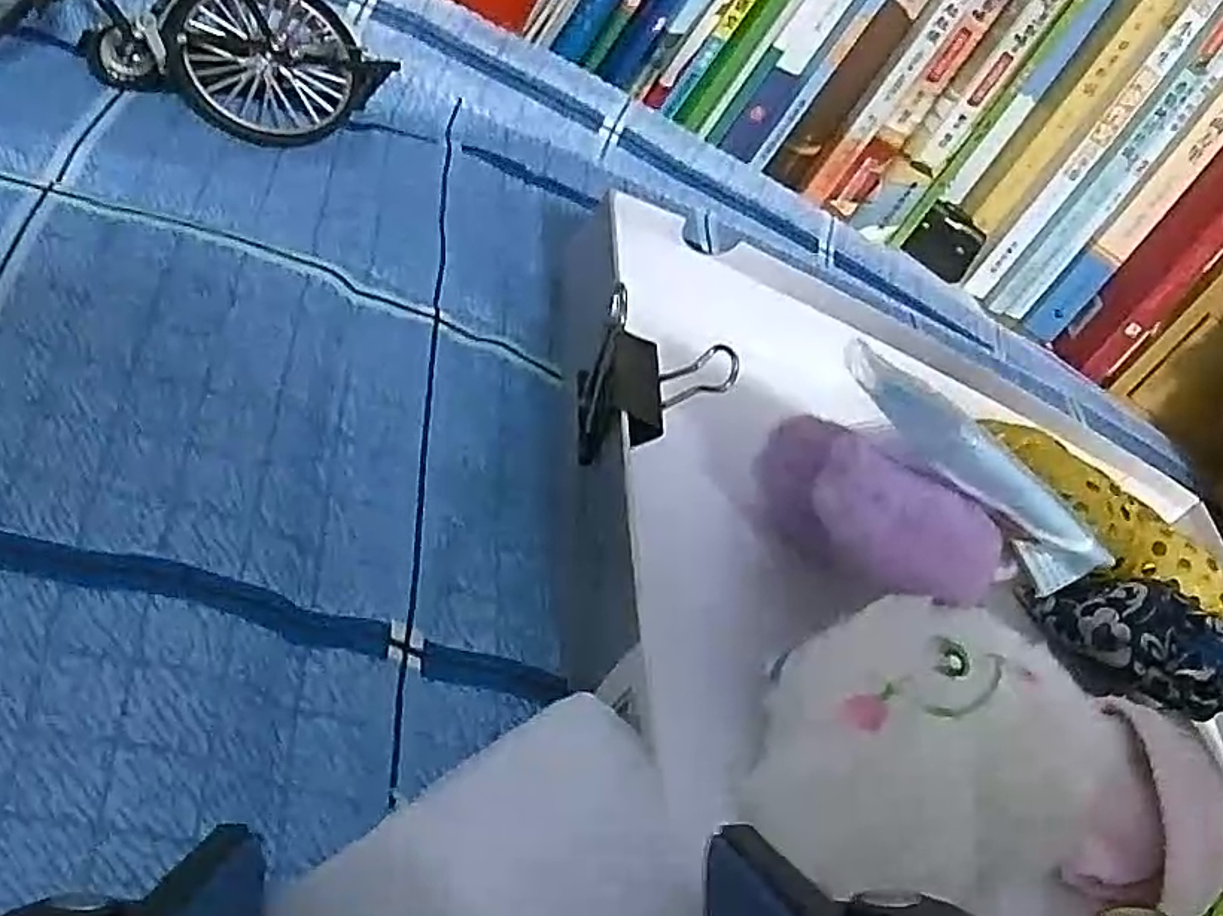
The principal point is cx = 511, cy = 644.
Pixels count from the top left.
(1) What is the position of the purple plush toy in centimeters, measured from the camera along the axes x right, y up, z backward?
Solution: 8.2, 1.7, -25.1
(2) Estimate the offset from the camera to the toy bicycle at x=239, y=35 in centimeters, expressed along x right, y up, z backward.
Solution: -8.0, 17.2, -31.7
